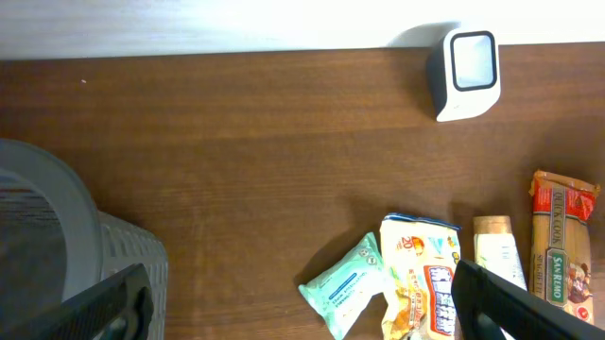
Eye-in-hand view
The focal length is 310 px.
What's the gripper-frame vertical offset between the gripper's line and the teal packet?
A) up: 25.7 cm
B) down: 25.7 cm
B
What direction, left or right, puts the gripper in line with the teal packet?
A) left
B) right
B
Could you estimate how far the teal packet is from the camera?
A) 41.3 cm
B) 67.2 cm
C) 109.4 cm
A
